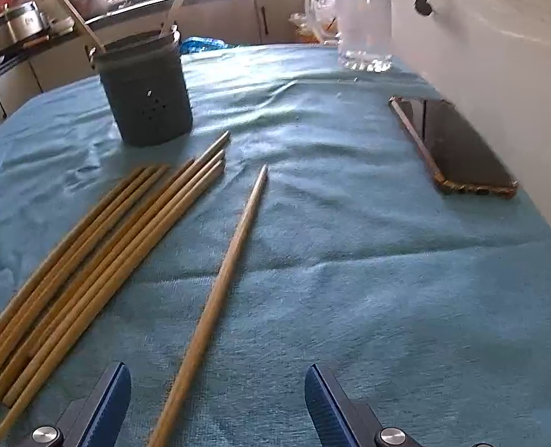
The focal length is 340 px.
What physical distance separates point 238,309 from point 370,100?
291 mm

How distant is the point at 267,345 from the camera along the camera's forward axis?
15.3 cm

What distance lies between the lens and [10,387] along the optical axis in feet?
0.42

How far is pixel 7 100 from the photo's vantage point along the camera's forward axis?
1077mm

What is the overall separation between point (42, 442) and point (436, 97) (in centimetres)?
46.5

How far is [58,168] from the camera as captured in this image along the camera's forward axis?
0.971 ft

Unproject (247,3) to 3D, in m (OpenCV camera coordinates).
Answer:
(-0.067, -0.929, 1.201)

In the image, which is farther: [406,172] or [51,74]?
[51,74]

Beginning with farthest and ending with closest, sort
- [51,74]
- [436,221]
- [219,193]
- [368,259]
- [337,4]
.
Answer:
[51,74] > [337,4] > [219,193] > [436,221] > [368,259]

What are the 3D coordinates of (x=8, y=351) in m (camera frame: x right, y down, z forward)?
(-0.153, 0.070, 0.141)

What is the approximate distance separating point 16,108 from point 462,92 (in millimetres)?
1620

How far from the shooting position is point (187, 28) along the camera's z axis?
1.26 metres

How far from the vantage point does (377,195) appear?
0.23 metres

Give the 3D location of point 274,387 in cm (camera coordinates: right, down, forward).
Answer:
(0.1, 7.1, 13.7)

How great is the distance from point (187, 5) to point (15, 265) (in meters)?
1.38

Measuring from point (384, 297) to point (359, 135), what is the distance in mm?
173

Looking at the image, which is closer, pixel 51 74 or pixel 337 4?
pixel 337 4

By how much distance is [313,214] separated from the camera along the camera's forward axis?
0.22m

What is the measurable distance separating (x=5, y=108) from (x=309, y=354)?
1584 mm

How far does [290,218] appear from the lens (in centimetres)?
21.8

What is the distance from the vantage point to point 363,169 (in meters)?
0.26

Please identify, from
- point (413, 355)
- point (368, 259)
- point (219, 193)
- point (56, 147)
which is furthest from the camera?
point (56, 147)

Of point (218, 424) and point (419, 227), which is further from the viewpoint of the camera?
point (419, 227)
